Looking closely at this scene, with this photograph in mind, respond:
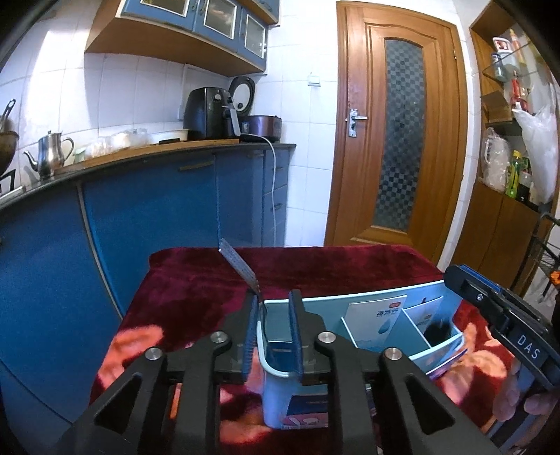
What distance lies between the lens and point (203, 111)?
32.42 inches

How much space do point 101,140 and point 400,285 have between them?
3.096 feet

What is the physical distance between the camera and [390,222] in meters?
1.258

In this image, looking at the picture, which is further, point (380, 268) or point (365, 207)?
point (365, 207)

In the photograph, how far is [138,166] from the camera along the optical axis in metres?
0.415

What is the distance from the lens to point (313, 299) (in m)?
0.148

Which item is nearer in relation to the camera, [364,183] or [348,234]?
[364,183]

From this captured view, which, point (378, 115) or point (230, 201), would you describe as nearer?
point (230, 201)

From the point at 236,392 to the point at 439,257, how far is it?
1.550m

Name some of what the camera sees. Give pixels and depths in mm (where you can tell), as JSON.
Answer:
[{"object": "kettle", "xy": [51, 154]}, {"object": "dark-red cloth", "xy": [333, 270], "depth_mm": 372}, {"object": "light-blue utensil holder", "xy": [357, 308], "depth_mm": 154}, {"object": "wooden door", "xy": [399, 133], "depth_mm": 1017}, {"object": "metal fork", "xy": [242, 266]}]

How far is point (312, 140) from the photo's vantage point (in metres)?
1.258

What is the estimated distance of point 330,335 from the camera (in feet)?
0.248

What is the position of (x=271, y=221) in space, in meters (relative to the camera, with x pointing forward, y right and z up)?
(1.282, -0.025, 0.105)

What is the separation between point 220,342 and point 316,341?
1.38 inches

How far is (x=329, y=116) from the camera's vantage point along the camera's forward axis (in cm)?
115.2

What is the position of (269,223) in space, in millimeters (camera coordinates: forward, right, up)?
(1262, -32, 94)

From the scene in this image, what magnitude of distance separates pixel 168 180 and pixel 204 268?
310 mm

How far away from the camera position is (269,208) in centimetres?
121.4
